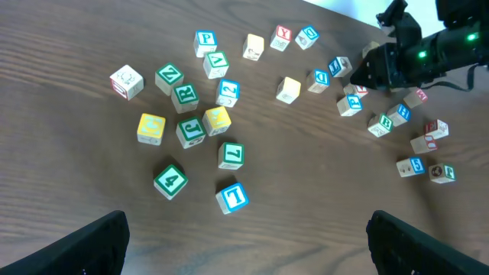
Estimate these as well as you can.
Prompt: To help a person at the camera spot the block at pixel (126, 79), should I tell them it's left or right of the blue-faced cube at pixel (228, 88)?
A) left
B) right
Response: A

Prompt: If the picture stays fixed, which way must the frame move to put the block at pixel (126, 79) in the centre, right or left?
A) right
B) left
Response: B

